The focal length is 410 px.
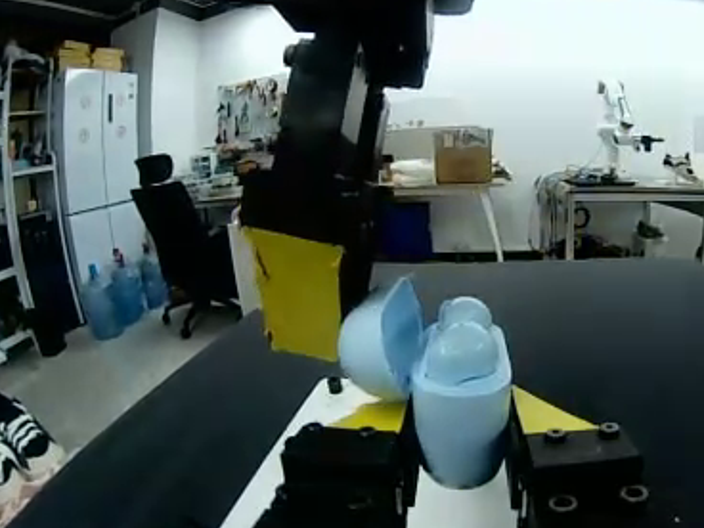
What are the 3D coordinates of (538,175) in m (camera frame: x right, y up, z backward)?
(1.350, 0.659, -2.685)

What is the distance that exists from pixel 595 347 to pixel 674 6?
11.189 feet

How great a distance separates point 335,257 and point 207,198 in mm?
3309

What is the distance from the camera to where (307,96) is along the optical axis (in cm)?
8.2

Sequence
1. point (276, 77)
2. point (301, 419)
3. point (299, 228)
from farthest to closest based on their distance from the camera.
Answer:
1. point (276, 77)
2. point (301, 419)
3. point (299, 228)

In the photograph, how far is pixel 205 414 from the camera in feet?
1.025

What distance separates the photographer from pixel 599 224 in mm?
2572

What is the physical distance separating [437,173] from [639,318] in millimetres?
2161

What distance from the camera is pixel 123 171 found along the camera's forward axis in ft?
9.840

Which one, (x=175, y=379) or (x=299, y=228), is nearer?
(x=299, y=228)

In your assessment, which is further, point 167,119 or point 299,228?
point 167,119

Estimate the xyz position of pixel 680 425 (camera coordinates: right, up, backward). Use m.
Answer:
(0.218, -0.122, -0.197)

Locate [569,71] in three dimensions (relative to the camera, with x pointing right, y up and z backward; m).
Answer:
(1.525, 1.437, -2.410)

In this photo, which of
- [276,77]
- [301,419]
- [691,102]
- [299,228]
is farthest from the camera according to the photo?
[276,77]

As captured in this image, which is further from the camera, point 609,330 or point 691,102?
point 691,102

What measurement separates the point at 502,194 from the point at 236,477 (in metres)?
2.922

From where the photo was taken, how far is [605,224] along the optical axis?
100.76 inches

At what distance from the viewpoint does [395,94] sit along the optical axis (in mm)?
2937

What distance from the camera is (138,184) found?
3.190m

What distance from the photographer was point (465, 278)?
1.909ft

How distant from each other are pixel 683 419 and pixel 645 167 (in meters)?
2.758

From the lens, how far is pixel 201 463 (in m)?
0.252

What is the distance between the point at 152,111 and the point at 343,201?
375.9cm
